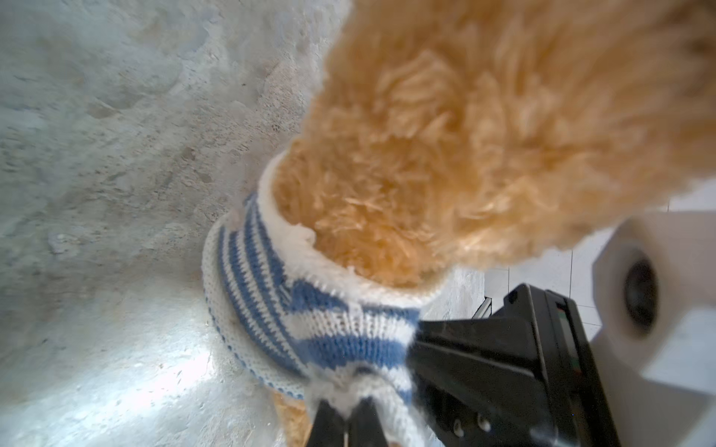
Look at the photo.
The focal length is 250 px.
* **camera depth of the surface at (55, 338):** 9.9 centimetres
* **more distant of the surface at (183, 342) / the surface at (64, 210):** the surface at (183, 342)
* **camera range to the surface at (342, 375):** 7.3 centimetres
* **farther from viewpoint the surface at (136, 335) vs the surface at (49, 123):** the surface at (136, 335)
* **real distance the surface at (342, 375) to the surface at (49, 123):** 14.0 centimetres
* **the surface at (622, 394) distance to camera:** 9.0 centimetres
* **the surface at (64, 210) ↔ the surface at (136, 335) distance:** 5.8 centimetres
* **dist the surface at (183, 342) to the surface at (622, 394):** 19.2 centimetres
